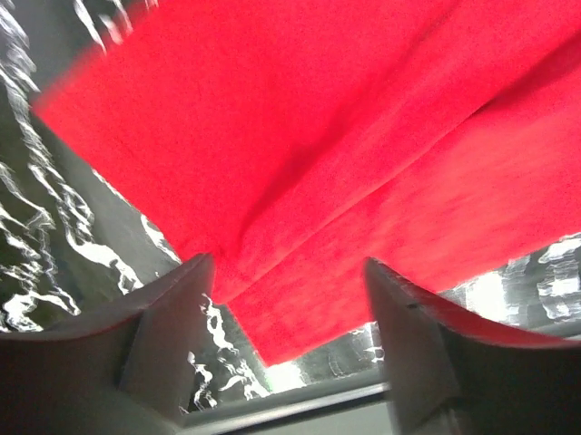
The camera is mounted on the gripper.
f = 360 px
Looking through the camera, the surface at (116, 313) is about 0.08 metres away.
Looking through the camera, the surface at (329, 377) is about 0.31 metres away.
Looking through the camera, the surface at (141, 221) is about 0.24 metres away.
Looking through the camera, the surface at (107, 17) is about 0.19 metres away.
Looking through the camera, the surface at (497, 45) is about 0.20 metres away.
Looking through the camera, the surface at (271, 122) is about 0.22 metres away.
